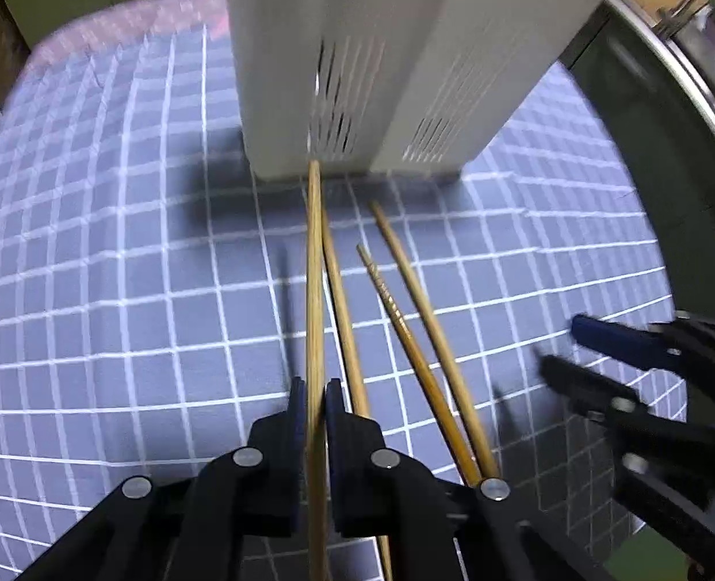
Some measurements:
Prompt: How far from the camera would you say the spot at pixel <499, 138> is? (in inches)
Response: I'd say 9.4 inches.

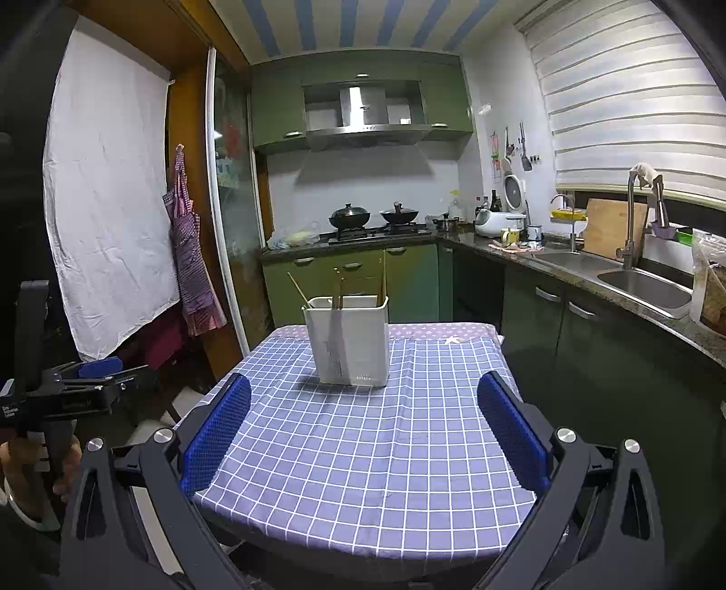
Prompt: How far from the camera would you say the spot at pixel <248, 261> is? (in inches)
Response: I'd say 68.2 inches.

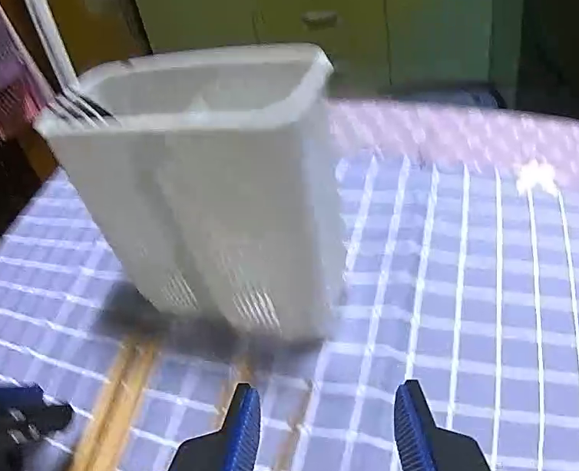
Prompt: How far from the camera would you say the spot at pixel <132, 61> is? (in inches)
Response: I'd say 61.6 inches.

